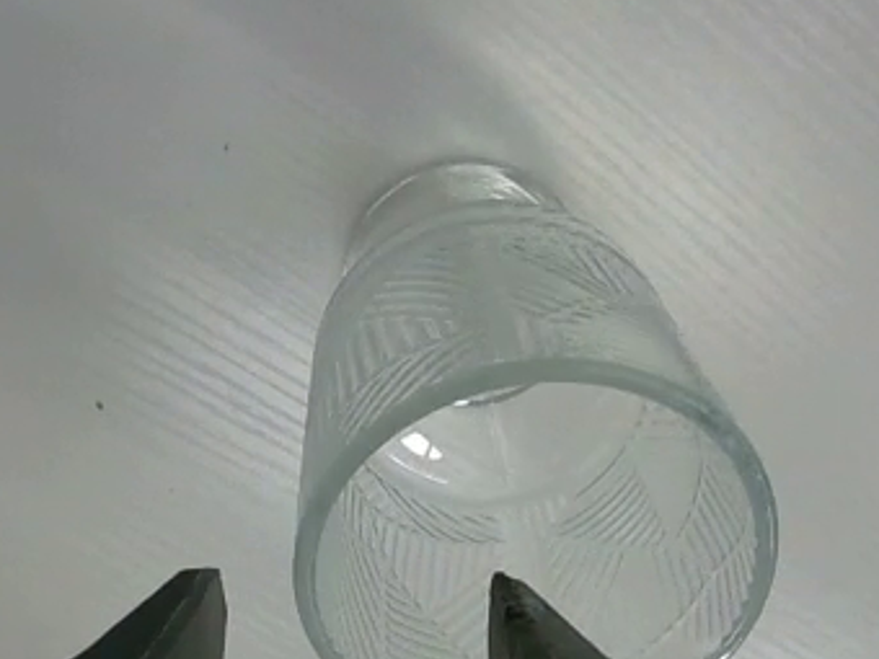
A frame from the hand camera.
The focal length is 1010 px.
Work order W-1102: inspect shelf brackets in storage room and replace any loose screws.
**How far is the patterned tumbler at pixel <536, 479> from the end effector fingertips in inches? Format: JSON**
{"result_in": 4.9}

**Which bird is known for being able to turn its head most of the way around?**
The owl.

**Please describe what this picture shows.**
A clear glass with a pattern of fine ridged lines is seen from above on a pale surface, with two dark gripper tips at the bottom edge.

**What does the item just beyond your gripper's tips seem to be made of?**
Clear glass.

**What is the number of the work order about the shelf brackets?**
The work order number is W-1102.

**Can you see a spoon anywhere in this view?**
No, there isn't one.

